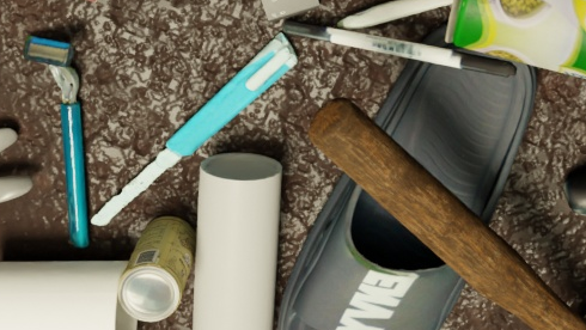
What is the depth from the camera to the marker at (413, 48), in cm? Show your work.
Opposite edges: (281, 26), (516, 71)
Real size across the view ≈ 14.8 cm
Size in pixels = √((516 - 281)² + (71 - 26)²) = 239 px
Focal length ≈ 1100 px
Depth = focal length · real size / size in pixels = 1100 · 14.8 / 239 = 68.1 cm
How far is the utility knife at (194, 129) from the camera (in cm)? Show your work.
Opposite edges: (92, 224), (292, 45)
Real size across the view ≈ 17.4 cm
Size in pixels = √((292 - 92)² + (224 - 45)²) = 268 px
Depth = focal length · real size / size in pixels = 1100 · 17.4 / 268 = 71.4 cm
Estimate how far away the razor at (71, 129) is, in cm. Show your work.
Opposite edges: (36, 35), (88, 245)
Real size across the view ≈ 14.0 cm
Size in pixels = √((88 - 36)² + (245 - 35)²) = 216 px
Depth = focal length · real size / size in pixels = 1100 · 14.0 / 216 = 71.3 cm
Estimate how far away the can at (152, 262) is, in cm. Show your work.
Opposite edges: (179, 217), (138, 321)
Real size across the view ≈ 7.1 cm
Size in pixels = √((179 - 138)² + (321 - 217)²) = 112 px
Depth = focal length · real size / size in pixels = 1100 · 7.1 / 112 = 69.7 cm
